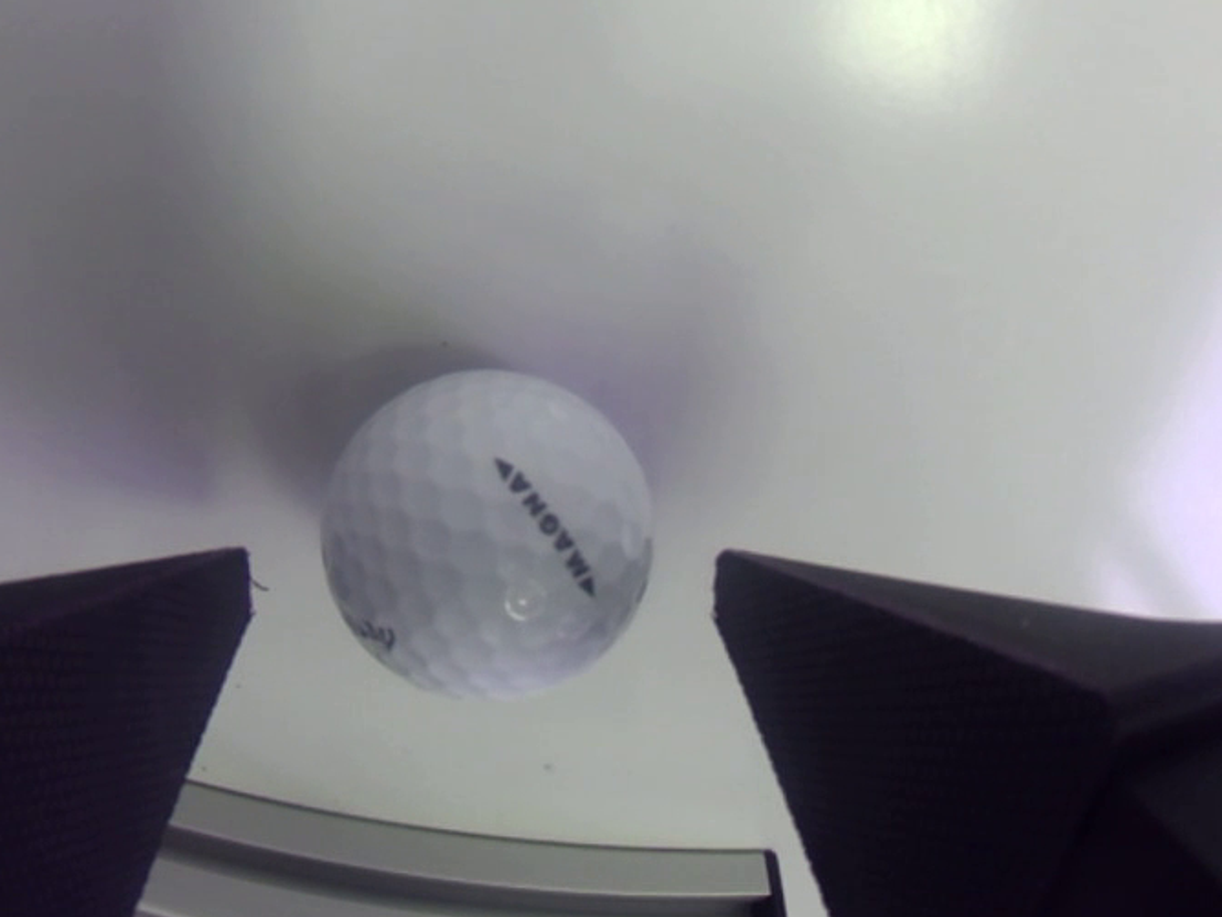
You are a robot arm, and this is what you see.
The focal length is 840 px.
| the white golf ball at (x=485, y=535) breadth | 4 cm. |
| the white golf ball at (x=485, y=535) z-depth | 9 cm. |
